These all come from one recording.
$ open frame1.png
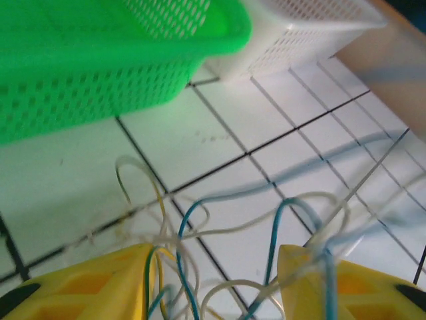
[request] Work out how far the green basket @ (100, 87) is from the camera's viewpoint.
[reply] 162 millimeters
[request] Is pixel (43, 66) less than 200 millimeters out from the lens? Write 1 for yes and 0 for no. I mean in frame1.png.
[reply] 1
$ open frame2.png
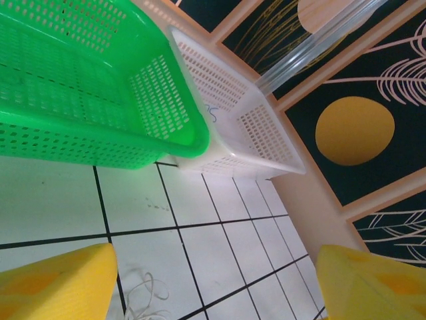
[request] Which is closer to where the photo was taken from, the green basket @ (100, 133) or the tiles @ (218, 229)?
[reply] The green basket
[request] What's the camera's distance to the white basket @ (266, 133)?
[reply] 647 millimeters
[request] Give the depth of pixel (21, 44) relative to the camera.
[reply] 308 millimeters
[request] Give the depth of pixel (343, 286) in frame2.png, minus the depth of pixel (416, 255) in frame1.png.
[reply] -211 millimeters
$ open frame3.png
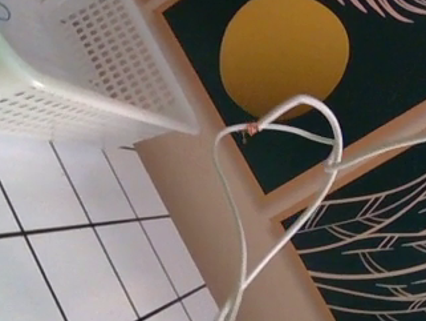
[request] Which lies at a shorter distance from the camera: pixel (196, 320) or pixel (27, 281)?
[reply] Pixel (27, 281)
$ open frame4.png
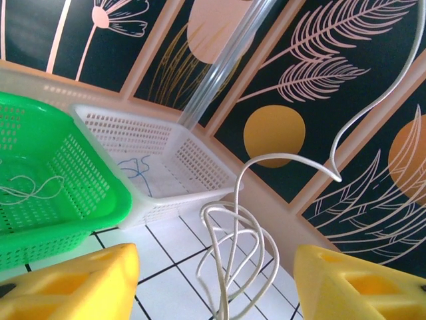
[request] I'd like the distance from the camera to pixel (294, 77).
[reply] 705 millimeters
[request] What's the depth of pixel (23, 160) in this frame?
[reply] 420 millimeters
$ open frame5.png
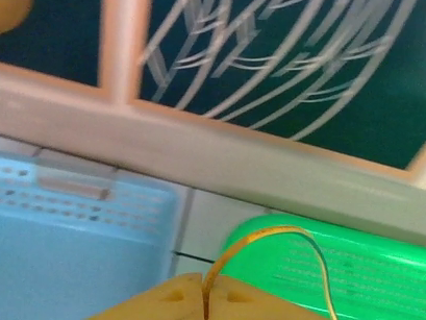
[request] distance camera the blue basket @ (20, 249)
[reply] 406 millimeters
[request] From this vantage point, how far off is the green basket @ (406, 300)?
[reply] 429 millimeters
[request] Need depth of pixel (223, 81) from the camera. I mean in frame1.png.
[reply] 317 millimeters
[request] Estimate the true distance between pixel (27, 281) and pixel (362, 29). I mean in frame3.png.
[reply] 525 millimeters
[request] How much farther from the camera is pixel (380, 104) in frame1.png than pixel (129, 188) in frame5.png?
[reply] 97 millimeters
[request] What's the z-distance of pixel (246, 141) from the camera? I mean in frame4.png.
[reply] 778 millimeters
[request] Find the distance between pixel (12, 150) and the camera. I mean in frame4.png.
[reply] 412 millimeters
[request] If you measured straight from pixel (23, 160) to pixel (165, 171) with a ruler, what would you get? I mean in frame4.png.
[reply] 318 millimeters
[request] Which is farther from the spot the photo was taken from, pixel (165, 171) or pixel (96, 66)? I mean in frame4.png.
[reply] Pixel (165, 171)
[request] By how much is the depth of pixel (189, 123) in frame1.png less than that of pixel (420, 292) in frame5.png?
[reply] 163 millimeters
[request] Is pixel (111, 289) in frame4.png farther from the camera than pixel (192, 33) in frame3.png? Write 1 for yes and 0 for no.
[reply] 0
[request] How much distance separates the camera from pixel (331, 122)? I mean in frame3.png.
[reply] 695 millimeters
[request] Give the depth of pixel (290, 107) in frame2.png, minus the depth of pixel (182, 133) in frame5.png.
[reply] 297 millimeters
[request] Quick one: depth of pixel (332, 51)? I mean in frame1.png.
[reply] 441 millimeters
